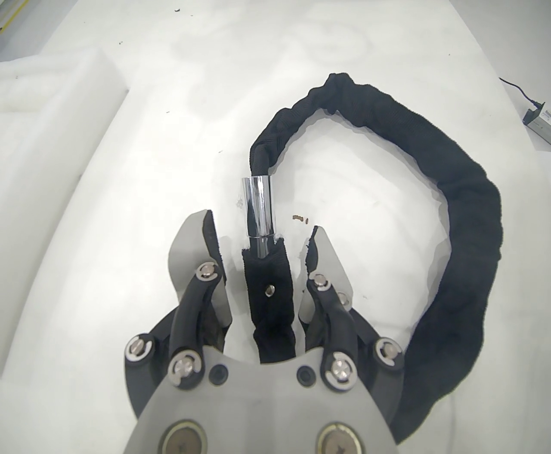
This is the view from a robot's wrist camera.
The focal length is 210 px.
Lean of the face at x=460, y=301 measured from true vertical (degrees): 45°
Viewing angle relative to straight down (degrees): 19°
